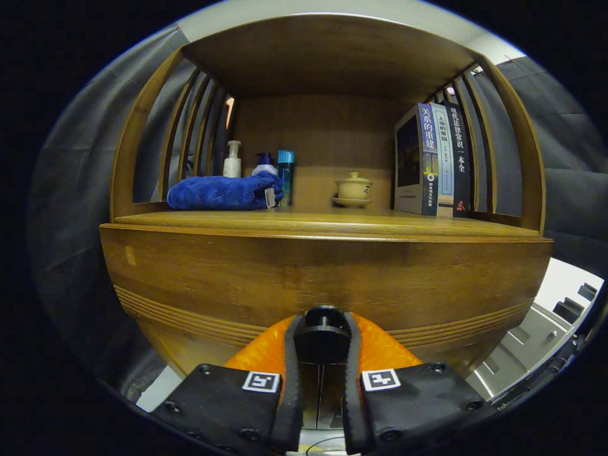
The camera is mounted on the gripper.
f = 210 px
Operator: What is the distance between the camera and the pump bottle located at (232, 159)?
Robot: approximately 0.476 m
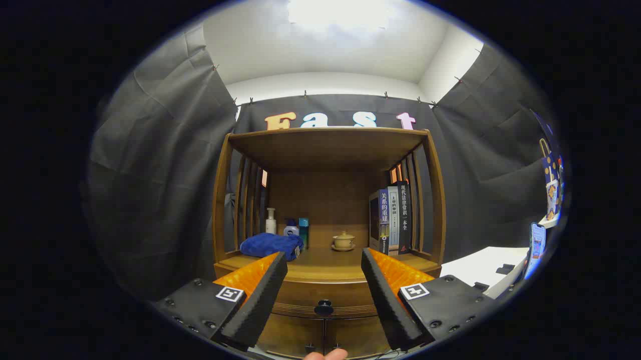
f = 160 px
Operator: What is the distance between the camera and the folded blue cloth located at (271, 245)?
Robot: approximately 0.446 m
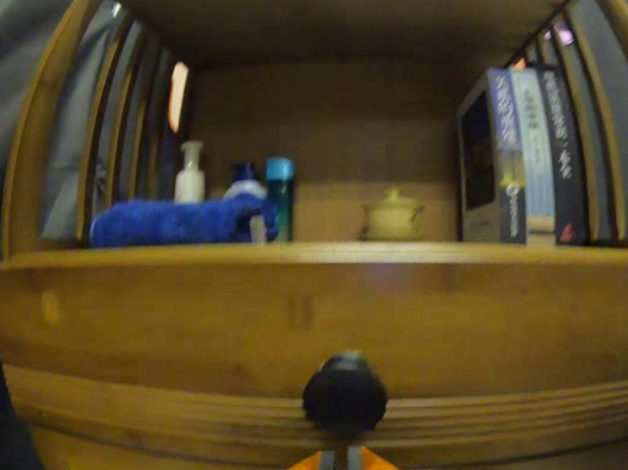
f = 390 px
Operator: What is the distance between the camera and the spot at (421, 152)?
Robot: approximately 0.611 m
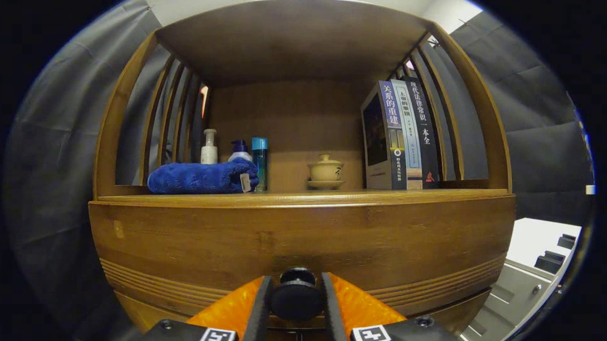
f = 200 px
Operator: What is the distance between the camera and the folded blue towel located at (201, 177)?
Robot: approximately 0.292 m
